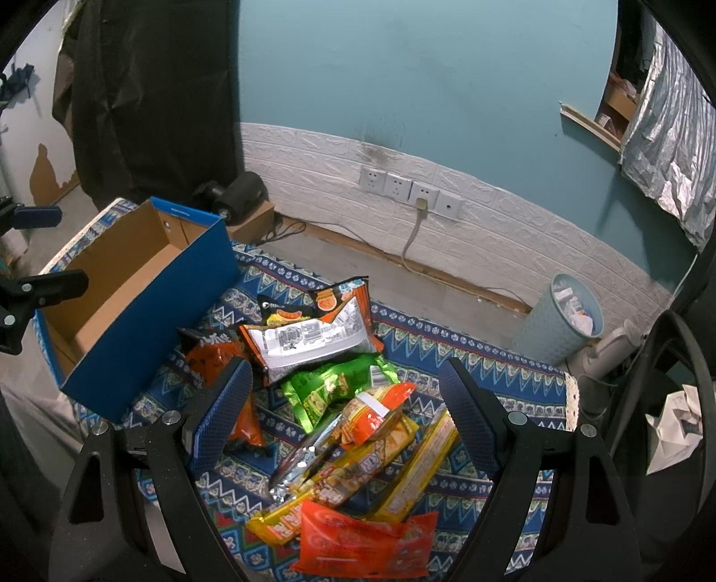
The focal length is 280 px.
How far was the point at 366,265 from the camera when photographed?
3.673ft

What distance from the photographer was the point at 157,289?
10.39 inches

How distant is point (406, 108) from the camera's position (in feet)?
2.511

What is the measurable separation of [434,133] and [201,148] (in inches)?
31.07

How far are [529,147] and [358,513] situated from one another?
3.335 feet

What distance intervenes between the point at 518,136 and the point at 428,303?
2.310ft

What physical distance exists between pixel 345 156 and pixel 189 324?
0.893 metres

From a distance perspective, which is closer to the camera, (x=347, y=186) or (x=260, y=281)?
(x=260, y=281)

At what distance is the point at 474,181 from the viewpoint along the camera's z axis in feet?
2.789

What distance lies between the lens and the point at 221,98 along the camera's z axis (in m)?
0.687

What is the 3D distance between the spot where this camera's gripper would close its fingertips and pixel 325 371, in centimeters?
18.3

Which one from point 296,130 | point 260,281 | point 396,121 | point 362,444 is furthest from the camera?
point 296,130

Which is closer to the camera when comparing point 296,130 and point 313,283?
point 313,283

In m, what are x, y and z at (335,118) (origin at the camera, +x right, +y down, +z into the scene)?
(-0.043, -0.638, 0.888)

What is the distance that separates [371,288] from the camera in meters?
1.059

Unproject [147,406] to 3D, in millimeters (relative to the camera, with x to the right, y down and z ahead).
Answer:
(-262, 153, 268)

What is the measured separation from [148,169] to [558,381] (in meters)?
1.204

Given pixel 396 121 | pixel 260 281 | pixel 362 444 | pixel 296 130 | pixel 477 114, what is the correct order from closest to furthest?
1. pixel 362 444
2. pixel 260 281
3. pixel 477 114
4. pixel 396 121
5. pixel 296 130

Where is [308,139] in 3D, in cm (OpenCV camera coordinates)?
(-15.2, -60.7, 98.9)

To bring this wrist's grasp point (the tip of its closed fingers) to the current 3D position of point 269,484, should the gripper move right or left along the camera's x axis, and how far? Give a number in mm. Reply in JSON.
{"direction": "left", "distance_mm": 82}

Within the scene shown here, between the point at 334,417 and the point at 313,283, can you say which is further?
the point at 313,283

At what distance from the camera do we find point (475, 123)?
0.703 m

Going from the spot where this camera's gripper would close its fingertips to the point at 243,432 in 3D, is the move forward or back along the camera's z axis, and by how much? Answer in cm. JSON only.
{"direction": "forward", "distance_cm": 11.7}

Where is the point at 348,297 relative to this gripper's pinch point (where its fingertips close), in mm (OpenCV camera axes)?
(1, -27, 192)

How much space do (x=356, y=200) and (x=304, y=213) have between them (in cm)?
29.8

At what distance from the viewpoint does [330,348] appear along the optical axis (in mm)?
297

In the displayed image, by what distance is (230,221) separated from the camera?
3.297 ft
